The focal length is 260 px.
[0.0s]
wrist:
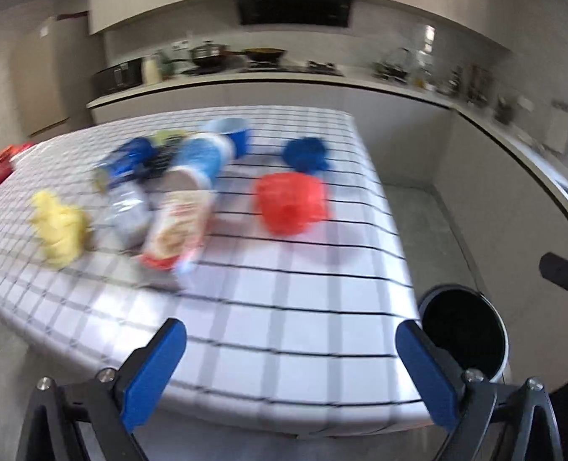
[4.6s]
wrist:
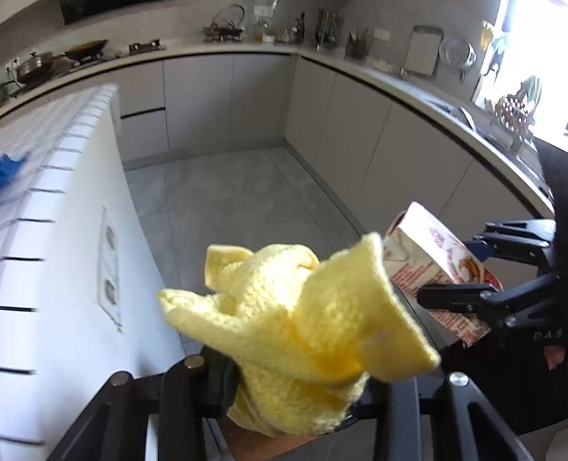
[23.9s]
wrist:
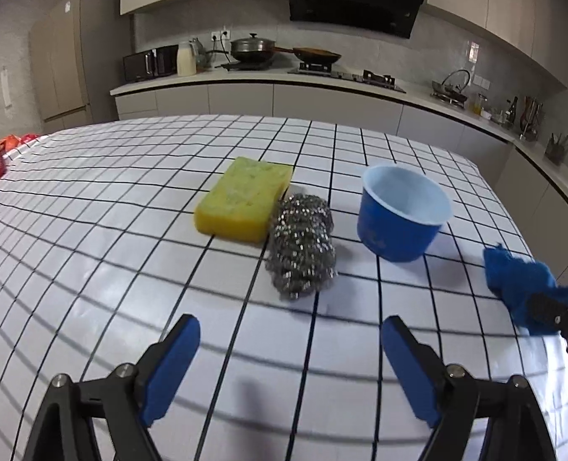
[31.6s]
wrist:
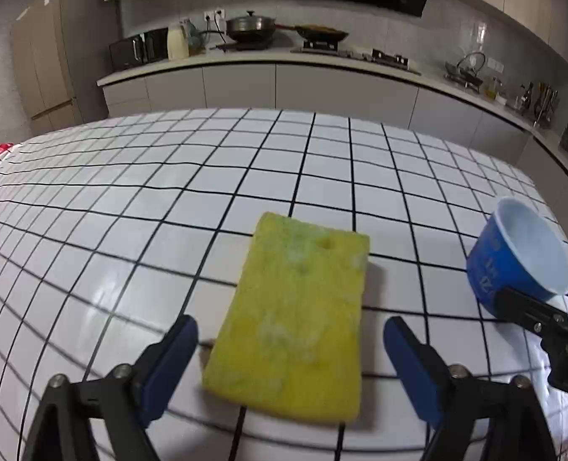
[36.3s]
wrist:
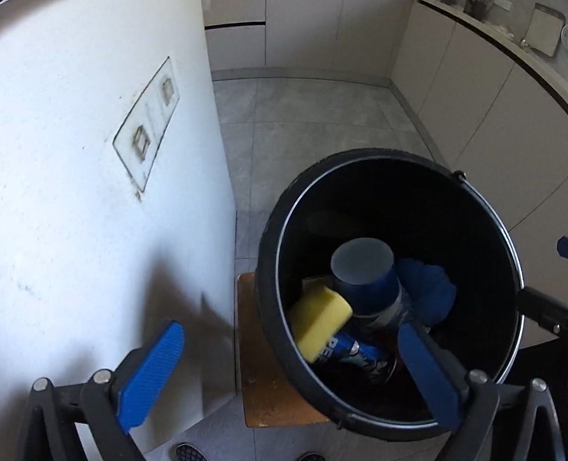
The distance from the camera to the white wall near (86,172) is 5.2 inches.
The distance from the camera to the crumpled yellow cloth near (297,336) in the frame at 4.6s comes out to 2.5 inches.
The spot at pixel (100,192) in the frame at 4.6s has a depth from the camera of 12.6 inches.
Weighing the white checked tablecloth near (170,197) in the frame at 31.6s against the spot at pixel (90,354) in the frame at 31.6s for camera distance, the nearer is the spot at pixel (90,354) in the frame at 31.6s.
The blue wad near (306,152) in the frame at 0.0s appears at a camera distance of 12.0 inches.
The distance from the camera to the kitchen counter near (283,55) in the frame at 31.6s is 43.8 inches.
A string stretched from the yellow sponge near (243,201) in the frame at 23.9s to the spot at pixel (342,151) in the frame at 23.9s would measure 8.0 inches.
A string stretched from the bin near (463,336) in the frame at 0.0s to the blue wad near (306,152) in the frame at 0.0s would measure 21.3 inches.
